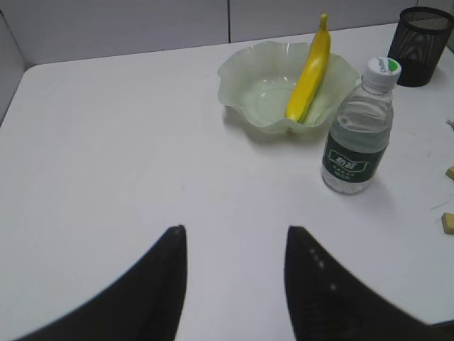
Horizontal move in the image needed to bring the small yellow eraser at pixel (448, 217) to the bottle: left.
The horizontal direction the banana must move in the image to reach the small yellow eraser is right.
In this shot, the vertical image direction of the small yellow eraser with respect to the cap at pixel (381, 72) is down.
